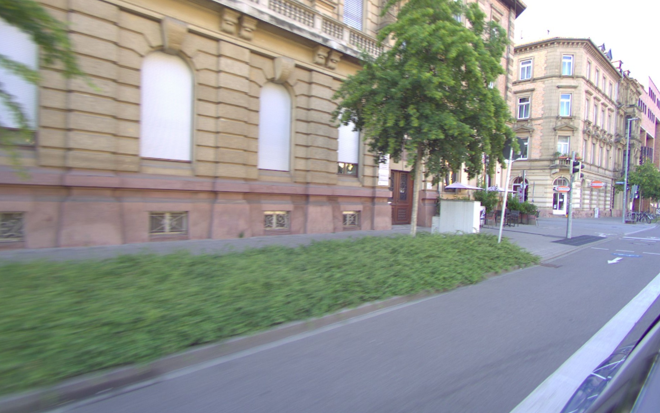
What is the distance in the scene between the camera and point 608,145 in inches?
1505

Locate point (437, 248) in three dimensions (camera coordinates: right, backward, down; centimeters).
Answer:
(225, -726, 86)

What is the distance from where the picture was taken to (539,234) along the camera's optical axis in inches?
584

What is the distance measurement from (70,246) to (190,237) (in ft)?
8.75

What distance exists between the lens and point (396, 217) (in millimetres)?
16070

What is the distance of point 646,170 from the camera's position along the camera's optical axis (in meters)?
35.6

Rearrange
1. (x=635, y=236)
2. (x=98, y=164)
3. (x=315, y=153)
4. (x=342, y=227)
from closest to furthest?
(x=98, y=164) < (x=315, y=153) < (x=342, y=227) < (x=635, y=236)

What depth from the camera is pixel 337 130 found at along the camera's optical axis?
42.0ft

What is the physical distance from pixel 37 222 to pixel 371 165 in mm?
10618

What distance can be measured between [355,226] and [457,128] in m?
6.25

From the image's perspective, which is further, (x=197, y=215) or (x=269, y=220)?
(x=269, y=220)

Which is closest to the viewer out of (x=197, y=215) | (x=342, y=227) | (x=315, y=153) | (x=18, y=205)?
(x=18, y=205)

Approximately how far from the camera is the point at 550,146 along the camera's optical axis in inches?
1260

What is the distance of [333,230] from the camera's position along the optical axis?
12466 mm

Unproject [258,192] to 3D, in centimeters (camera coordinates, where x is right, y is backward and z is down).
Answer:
(-228, -1085, -43)

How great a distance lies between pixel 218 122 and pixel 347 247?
17.7ft

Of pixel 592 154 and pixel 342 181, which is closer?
pixel 342 181

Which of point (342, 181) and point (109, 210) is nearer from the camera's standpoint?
point (109, 210)

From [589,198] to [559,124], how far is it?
8.51 m

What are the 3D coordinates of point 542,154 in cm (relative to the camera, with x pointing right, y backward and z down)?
(1995, -3245, -467)

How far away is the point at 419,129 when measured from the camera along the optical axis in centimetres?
793

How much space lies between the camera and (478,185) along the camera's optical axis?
19.7m

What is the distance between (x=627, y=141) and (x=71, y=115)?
179ft
